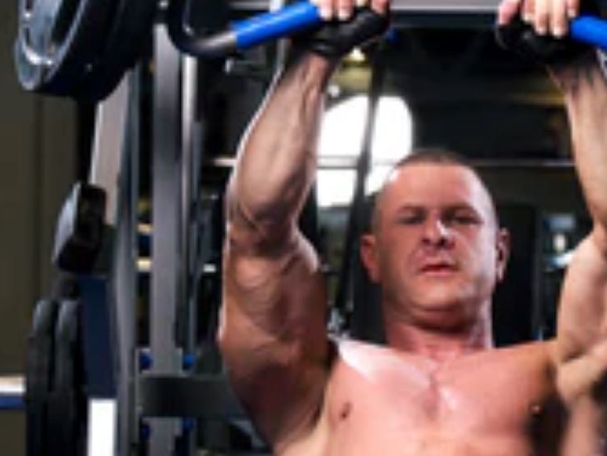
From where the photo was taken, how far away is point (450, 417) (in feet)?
7.31

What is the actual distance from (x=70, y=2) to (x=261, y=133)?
0.93 feet

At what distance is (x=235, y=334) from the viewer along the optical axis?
221 cm

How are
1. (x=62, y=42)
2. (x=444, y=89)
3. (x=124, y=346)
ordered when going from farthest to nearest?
1. (x=444, y=89)
2. (x=124, y=346)
3. (x=62, y=42)

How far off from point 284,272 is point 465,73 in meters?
3.54

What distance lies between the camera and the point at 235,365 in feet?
7.29

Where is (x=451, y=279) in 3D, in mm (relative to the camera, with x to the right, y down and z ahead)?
(196, 68, 2351)

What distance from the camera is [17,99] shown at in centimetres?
528

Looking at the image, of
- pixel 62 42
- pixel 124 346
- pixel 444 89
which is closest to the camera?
pixel 62 42

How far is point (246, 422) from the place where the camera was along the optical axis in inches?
109

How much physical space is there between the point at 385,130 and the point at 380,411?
312cm

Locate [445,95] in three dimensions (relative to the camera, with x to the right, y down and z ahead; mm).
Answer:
(448, -417, 5635)

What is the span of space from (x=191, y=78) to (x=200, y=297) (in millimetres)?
640

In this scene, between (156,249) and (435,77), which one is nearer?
(156,249)

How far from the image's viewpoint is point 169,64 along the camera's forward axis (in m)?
2.74

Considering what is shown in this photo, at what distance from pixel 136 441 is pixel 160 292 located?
13.7 inches

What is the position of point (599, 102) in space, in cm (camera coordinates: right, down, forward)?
(35, -15, 208)

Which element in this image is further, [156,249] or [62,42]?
[156,249]

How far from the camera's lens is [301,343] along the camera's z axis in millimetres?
2248

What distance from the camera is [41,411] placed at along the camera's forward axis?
2.55 metres

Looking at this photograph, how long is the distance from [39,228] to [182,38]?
326cm

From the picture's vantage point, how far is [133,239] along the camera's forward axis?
2.44 m
